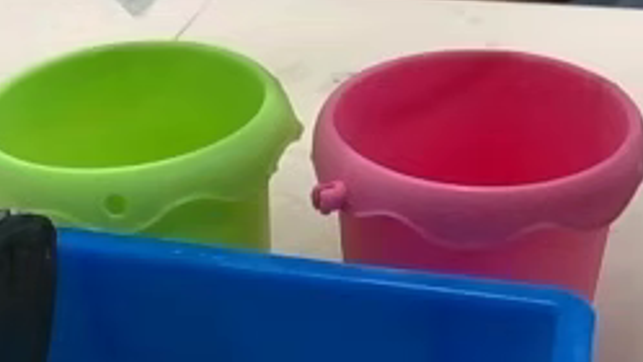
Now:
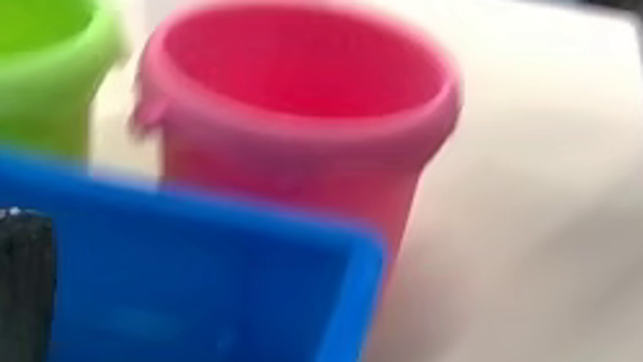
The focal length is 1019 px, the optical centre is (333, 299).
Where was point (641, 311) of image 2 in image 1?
out of view
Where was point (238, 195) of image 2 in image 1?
[427, 266]
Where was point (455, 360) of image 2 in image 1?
out of view
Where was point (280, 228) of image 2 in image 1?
[478, 302]
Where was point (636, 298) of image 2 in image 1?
out of view
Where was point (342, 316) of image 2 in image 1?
out of view
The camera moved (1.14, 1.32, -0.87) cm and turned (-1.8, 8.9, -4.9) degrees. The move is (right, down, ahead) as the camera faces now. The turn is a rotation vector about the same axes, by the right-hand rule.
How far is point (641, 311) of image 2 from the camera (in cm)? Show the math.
In image 1: out of view, so can't triangulate
Depth ≈ 41.0 cm
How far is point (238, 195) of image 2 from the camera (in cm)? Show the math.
In image 1: (427, 266)
Lens distortion: small
Without the rotation = (427, 266) rotated by (1.8, -8.9, 4.9) degrees = (272, 235)
Parallax in y = 235 - 195 = 40 px
Pixels from centre = 235 - 299 = -64 px
Depth = (focal length · move down - pixels from centre · move ahead) / parallax = (1019 · 1.32 - (-64) · (-0.87)) / 40 = (1345.08 - 55.68) / 40 = 1289.4 / 40 = 32.2 cm
